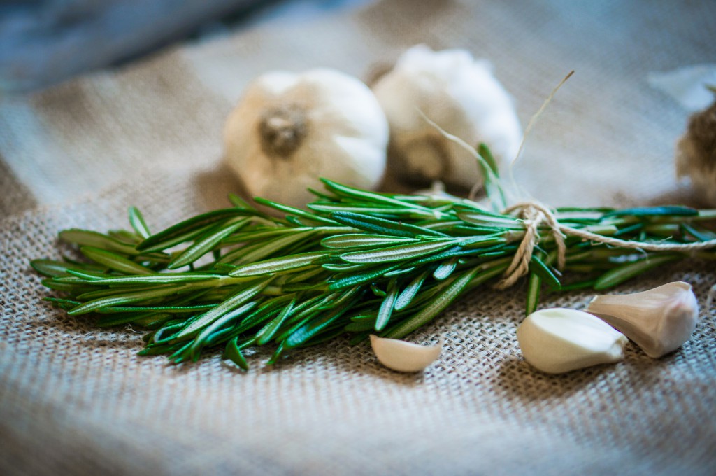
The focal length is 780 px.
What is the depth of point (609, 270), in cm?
22.1
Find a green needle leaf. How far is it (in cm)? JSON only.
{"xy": [125, 298], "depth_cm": 19.5}
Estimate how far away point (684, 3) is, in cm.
31.3
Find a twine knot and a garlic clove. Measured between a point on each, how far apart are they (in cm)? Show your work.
Twine knot: pixel (531, 239), depth ≈ 20.7 cm
Garlic clove: pixel (568, 340), depth ≈ 18.5 cm
Difference in the image plane ≈ 2.4 cm
Depth difference = 20.7 - 18.5 = 2.2 cm
Total distance = sqrt(difference in the image plane^2 + depth difference^2) = sqrt(2.4^2 + 2.2^2) = 3.3 cm
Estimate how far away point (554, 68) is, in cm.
30.9
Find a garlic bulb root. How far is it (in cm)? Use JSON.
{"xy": [305, 134], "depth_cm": 24.2}
